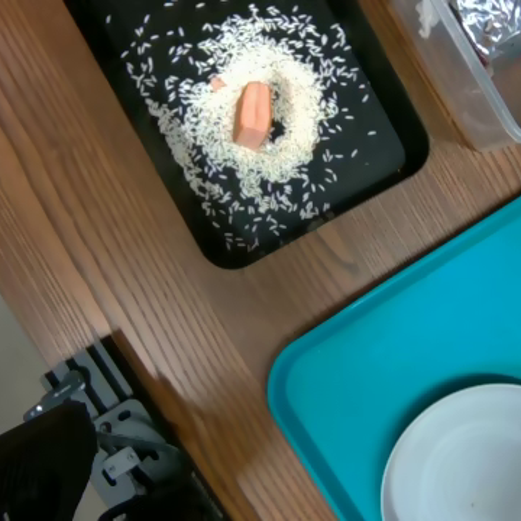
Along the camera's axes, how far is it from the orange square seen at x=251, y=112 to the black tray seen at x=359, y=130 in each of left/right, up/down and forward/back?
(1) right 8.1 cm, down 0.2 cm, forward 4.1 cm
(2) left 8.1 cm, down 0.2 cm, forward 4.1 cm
(1)
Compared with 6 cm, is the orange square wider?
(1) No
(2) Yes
(1)
